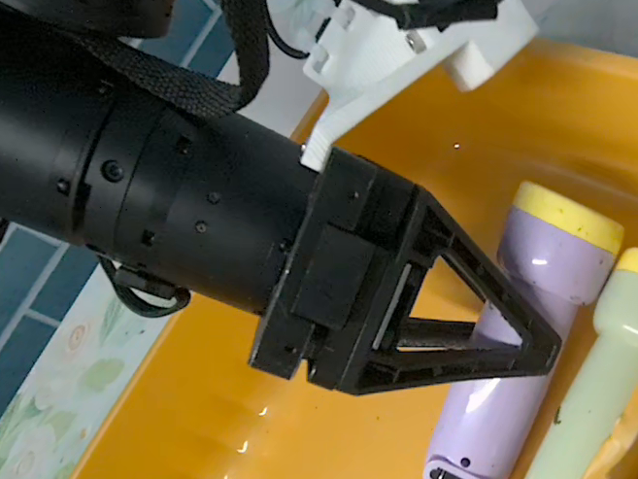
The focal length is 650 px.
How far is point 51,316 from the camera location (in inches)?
27.41

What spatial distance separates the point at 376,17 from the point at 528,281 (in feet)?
0.33

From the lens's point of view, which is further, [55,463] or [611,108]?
[55,463]

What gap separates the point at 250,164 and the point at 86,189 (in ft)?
0.14

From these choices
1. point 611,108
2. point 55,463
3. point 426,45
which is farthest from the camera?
point 55,463

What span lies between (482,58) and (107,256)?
13.0cm

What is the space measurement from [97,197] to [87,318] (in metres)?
0.43

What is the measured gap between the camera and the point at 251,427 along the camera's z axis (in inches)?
15.54

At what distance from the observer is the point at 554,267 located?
0.24m

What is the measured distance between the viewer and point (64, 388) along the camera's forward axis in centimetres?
59.0

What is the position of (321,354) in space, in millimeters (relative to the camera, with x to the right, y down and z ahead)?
(2, 32, 203)

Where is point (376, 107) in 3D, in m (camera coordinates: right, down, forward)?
(0.020, -0.038, 0.217)

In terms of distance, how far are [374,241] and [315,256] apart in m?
0.02

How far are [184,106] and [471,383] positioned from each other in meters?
0.14

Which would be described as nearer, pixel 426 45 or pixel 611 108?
pixel 426 45

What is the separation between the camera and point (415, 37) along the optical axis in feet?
0.72

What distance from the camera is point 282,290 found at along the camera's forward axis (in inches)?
7.78

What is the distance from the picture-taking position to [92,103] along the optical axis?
21.3 centimetres

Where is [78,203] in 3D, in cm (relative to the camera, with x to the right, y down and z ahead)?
(-6.2, -0.8, 21.6)

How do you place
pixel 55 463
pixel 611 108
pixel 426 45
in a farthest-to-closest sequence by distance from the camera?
1. pixel 55 463
2. pixel 611 108
3. pixel 426 45

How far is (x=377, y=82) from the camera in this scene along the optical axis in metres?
0.22

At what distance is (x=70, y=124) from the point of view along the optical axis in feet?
0.69
